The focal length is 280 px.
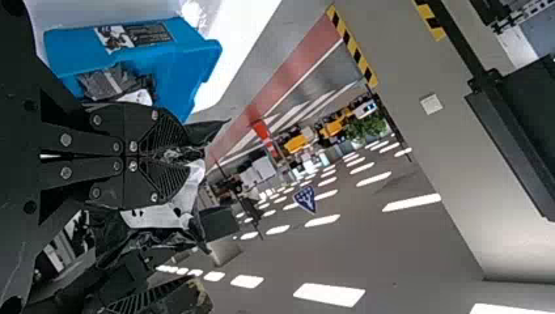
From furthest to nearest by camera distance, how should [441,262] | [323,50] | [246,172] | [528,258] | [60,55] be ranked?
1. [246,172]
2. [323,50]
3. [441,262]
4. [528,258]
5. [60,55]

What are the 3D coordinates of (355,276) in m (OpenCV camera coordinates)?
(0.912, 1.424, 3.317)

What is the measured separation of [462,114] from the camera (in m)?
2.011

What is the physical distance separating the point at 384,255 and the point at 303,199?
2.322 m

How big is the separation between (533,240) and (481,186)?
0.483 meters

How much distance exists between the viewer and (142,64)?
483mm

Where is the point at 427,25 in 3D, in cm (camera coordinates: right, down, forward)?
(103.6, -90.6, 194.5)

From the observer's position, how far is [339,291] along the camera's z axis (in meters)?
3.197

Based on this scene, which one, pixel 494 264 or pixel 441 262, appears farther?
pixel 441 262

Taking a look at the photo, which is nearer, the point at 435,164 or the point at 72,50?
the point at 72,50

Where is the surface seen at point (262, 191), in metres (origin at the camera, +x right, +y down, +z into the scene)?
(-0.453, 1.053, 8.356)

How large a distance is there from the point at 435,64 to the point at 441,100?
26.2cm

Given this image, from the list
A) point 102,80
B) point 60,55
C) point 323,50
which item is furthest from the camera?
point 323,50

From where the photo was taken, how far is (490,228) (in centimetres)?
218.8

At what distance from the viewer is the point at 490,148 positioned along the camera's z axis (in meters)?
1.971

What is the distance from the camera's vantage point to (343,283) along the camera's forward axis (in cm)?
330.5

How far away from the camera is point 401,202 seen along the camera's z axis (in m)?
4.550

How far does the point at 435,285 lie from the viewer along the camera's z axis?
2.569m

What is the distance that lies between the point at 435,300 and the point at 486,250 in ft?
1.949

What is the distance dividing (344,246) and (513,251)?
2.212 metres

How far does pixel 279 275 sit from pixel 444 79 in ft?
11.098

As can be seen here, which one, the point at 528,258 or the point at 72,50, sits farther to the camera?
the point at 528,258

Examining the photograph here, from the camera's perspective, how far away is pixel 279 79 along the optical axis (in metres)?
3.582
